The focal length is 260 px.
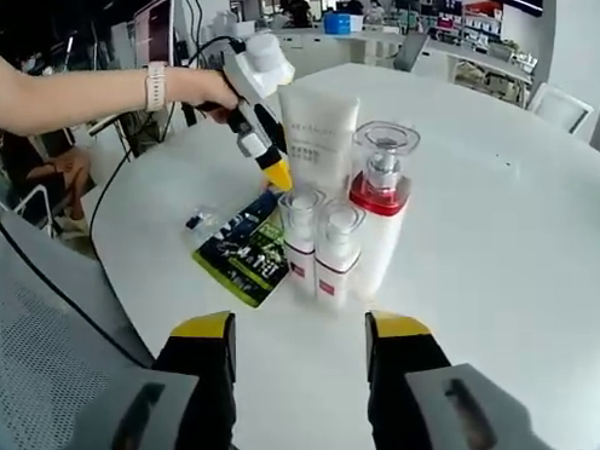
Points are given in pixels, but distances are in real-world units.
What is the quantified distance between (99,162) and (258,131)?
1724 mm

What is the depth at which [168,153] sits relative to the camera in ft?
1.624

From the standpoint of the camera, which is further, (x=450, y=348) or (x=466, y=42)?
(x=466, y=42)

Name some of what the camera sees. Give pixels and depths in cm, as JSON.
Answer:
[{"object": "green pack", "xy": [244, 249], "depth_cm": 29.3}]

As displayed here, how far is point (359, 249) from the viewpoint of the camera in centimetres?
17.5

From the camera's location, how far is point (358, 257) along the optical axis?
0.588 feet

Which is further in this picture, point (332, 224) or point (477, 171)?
point (477, 171)

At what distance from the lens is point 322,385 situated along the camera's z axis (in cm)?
18.7

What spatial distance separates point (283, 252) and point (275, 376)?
0.453ft

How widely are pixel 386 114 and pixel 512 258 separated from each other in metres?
0.438

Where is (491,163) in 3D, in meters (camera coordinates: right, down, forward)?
(0.371, -0.108, 0.381)

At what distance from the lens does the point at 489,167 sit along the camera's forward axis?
37.4 centimetres

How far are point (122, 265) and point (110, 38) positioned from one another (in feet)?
18.382

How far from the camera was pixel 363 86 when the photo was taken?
708mm

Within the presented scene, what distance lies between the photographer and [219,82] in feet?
0.839

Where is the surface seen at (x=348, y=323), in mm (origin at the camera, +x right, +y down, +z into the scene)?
(46, 94, 226)

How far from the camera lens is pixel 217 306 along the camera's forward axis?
0.247 metres

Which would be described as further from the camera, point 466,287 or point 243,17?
point 243,17
